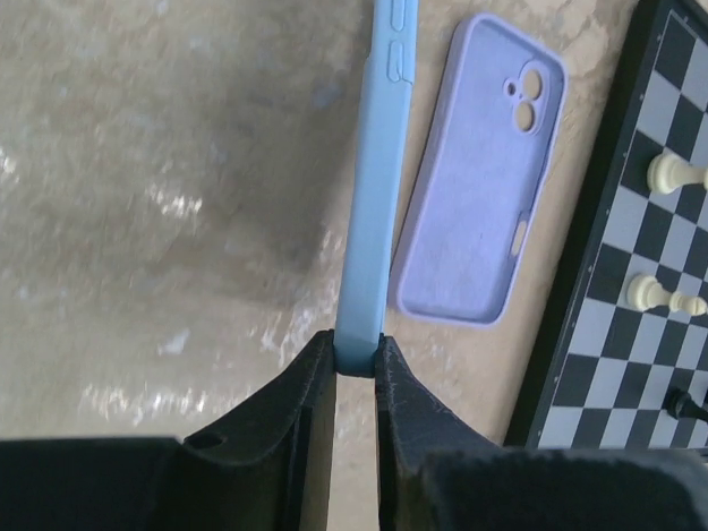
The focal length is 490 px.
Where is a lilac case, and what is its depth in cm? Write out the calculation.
Location: (482, 177)
Endpoints: (442, 320), (520, 31)
Size in the image = √((520 − 442)² + (320 − 31)²) = 299 px
Physical size ≈ 15.3 cm
Depth = focal length × physical size ÷ size in the image = 490 × 15.3 ÷ 299 = 25.1 cm
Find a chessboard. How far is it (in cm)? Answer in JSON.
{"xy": [696, 105], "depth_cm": 32.0}
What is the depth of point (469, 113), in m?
0.24
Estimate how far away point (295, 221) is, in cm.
20.9
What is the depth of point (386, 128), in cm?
12.5
